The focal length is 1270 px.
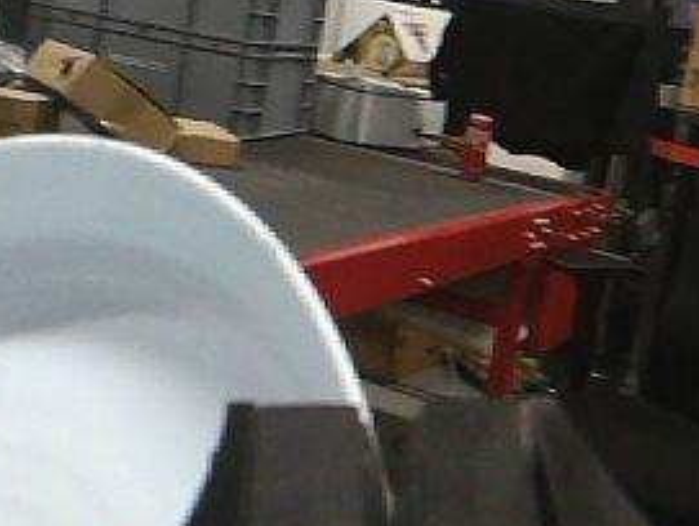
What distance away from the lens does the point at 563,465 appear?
4.14 inches

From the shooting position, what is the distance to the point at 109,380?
219 millimetres

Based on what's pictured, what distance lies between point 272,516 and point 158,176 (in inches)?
4.85

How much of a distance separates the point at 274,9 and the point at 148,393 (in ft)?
7.96

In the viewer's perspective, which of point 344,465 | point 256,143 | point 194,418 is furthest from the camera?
point 256,143

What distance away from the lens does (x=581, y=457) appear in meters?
0.11

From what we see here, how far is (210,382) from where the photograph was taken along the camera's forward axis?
0.21 m

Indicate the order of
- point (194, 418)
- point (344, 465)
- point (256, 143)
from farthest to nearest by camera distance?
point (256, 143) → point (194, 418) → point (344, 465)

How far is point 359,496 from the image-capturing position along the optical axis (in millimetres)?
98

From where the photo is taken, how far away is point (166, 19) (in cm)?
259.0

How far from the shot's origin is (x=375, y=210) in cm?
217.1

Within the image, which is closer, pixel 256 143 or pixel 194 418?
pixel 194 418

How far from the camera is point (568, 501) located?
3.91 inches

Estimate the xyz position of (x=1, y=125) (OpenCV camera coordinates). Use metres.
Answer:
(-0.564, -0.225, 2.083)

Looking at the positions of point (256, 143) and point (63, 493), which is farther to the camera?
point (256, 143)

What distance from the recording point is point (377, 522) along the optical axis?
9.7 centimetres

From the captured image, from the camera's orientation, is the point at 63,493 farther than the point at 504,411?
Yes

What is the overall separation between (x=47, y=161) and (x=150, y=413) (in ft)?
0.16

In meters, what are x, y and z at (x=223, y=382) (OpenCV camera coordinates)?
(-0.020, 0.019, 0.206)

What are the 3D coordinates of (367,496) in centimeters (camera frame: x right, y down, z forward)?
(0.1, 1.7, 9.9)

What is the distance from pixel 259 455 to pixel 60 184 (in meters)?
0.13

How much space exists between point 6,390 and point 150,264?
3.6 cm

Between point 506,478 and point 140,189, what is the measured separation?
0.12 m
